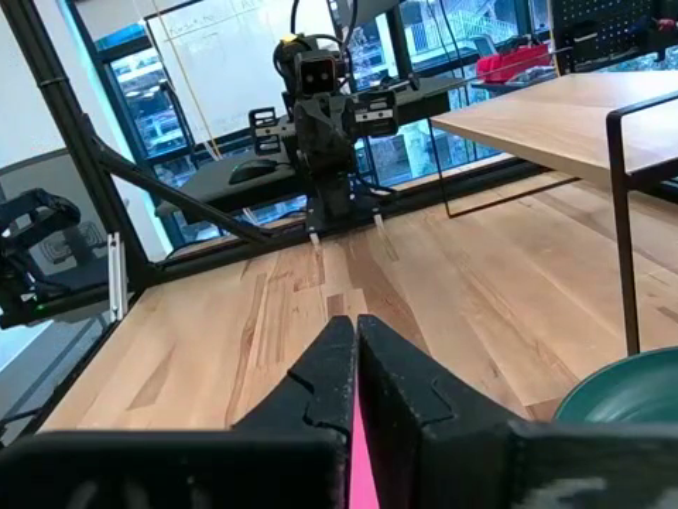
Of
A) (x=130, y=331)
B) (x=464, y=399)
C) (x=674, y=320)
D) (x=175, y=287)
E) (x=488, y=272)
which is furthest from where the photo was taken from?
(x=175, y=287)

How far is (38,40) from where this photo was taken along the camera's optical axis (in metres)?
0.63

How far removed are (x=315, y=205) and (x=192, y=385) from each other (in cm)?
42.4

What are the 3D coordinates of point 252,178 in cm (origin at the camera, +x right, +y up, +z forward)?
(-20.8, 18.0, 108.3)

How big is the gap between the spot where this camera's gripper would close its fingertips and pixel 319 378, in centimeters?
3.8

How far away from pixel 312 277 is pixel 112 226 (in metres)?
0.37

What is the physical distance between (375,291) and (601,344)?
241 mm

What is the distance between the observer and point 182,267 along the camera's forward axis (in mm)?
779

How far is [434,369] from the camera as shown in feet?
0.25

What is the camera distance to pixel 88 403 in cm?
47.8

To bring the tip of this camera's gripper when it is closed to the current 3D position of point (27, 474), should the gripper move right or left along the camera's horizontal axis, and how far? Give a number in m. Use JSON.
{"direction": "left", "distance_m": 0.029}

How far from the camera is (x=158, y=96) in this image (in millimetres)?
3365

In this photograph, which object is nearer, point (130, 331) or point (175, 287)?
point (130, 331)

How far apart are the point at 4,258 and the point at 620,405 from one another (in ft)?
2.87

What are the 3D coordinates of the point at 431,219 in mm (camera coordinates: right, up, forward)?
(138, 52, 699)

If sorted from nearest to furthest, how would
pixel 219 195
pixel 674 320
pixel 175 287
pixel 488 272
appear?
pixel 674 320, pixel 488 272, pixel 175 287, pixel 219 195

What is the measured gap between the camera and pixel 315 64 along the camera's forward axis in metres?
0.57

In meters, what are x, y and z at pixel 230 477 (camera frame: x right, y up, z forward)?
(-0.009, -0.018, 0.036)

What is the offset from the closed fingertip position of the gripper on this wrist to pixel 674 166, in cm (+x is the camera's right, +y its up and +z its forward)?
(18.0, 6.7, 15.2)

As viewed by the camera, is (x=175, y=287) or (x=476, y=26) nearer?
(x=175, y=287)

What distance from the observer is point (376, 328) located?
0.10 metres

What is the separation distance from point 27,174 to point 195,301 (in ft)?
6.89

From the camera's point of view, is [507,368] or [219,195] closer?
[507,368]

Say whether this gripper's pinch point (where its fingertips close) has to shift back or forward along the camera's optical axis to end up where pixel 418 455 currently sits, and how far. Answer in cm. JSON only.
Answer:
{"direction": "back", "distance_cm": 4.8}

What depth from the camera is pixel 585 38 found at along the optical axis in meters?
2.13

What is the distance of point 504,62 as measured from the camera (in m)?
2.63

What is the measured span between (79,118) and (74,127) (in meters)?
0.02
